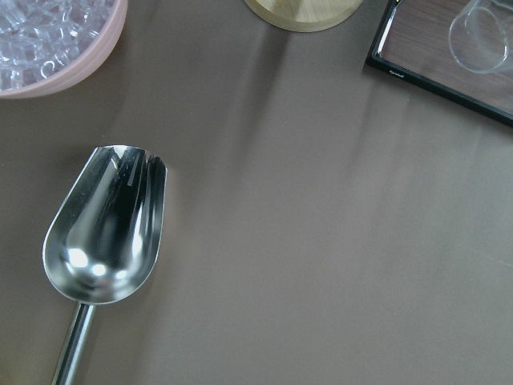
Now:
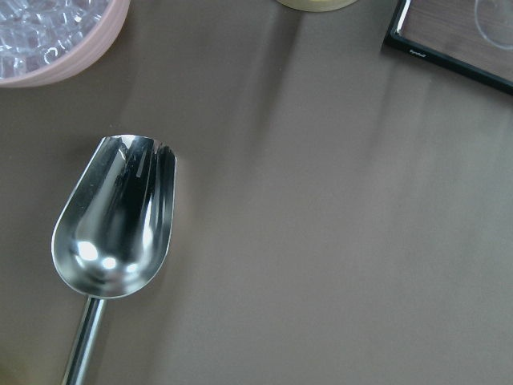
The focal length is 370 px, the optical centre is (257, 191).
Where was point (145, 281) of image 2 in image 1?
[134, 288]
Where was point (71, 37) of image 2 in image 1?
[68, 51]
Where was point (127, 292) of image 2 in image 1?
[116, 298]
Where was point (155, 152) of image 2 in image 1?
[146, 162]
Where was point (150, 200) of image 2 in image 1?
[140, 209]
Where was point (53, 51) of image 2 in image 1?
[50, 64]
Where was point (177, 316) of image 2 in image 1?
[164, 322]
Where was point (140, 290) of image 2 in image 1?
[129, 297]
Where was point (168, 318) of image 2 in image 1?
[156, 323]
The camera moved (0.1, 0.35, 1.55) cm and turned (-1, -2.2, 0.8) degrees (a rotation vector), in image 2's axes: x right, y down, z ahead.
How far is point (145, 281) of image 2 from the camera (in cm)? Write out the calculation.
Same point in image 1: (134, 288)
Lens distortion: small
Corrected for the turn = (134, 288) rotated by (1, 2.2, -0.8) degrees = (151, 282)
Parallax in x = 151 - 145 = 6 px, too small to triangulate
Depth ~ 31.5 cm
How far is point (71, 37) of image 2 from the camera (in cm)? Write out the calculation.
Same point in image 1: (68, 51)
Lens distortion: small
Corrected for the turn = (68, 51) rotated by (1, 2.2, -0.8) degrees = (82, 49)
Parallax in y = 49 - 37 = 12 px
Pixels from centre = 49 - 191 = -142 px
Depth = (focal length * move down - pixels from centre * move ahead) / parallax = (370 * 0.35 - (-142) * 1.55) / 12 = (129.5 - (-220.1)) / 12 = 349.6 / 12 = 29.1 cm
